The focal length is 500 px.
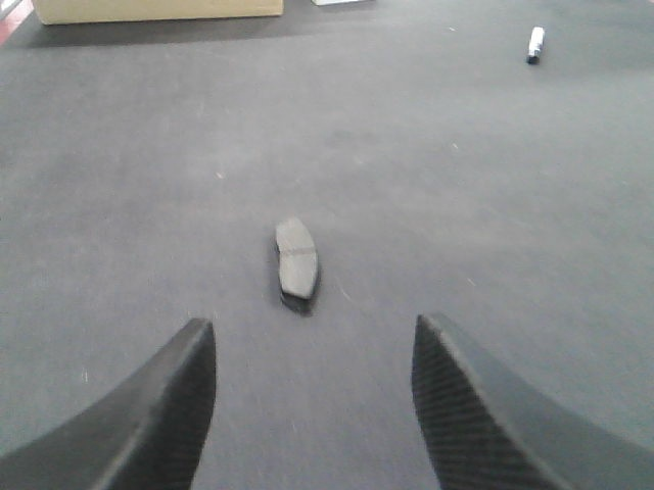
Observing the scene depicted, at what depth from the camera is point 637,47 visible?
83.7cm

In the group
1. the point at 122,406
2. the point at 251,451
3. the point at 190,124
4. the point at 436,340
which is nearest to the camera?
the point at 122,406

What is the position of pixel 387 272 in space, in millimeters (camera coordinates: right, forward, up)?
(64, 444, -42)

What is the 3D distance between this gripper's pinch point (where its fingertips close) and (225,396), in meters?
0.258

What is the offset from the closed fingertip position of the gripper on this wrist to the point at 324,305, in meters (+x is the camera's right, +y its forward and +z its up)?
(0.008, 0.295, -0.037)

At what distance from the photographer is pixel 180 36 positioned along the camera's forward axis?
91.6 centimetres

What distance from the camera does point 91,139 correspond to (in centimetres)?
63.2

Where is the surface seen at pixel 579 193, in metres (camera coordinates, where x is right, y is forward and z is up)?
(0.273, 0.526, 0.032)

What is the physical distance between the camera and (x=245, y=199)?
20.81 inches

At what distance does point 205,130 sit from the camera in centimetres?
64.6

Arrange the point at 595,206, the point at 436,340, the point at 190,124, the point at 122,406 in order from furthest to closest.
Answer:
the point at 190,124 > the point at 595,206 > the point at 436,340 > the point at 122,406

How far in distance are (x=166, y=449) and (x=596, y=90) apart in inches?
31.20

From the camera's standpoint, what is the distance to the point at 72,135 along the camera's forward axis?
640mm

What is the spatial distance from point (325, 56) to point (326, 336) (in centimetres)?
57.0

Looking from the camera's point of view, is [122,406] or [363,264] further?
[363,264]

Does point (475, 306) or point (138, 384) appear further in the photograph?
point (475, 306)

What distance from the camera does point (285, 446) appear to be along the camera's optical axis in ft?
1.071

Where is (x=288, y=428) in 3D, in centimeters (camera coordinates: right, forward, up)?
(-1.7, 33.6, -13.4)

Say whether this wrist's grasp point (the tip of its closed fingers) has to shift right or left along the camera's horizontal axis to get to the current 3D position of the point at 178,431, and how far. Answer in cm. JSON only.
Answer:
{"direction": "left", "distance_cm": 2.4}

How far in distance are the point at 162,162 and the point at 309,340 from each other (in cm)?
30.8

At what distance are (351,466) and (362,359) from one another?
0.078m

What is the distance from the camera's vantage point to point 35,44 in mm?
895

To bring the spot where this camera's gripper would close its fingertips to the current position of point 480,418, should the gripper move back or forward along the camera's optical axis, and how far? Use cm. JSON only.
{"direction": "back", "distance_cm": 3.8}

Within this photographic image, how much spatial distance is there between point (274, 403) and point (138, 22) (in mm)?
865

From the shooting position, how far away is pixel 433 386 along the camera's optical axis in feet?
0.346

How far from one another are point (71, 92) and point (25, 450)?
776 millimetres

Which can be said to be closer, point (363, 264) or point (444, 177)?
point (363, 264)
